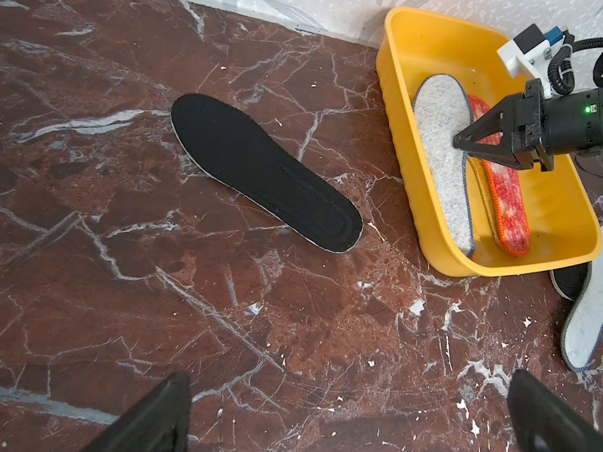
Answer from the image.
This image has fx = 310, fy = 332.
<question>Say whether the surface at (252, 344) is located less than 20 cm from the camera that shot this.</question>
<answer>No.</answer>
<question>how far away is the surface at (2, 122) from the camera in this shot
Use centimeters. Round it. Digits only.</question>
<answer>32</answer>
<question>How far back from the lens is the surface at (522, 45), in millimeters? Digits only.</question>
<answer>311</answer>
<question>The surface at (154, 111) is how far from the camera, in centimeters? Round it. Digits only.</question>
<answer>35</answer>
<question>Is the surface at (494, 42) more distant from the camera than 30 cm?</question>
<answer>Yes.</answer>
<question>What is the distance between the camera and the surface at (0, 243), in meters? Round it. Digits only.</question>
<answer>0.29</answer>
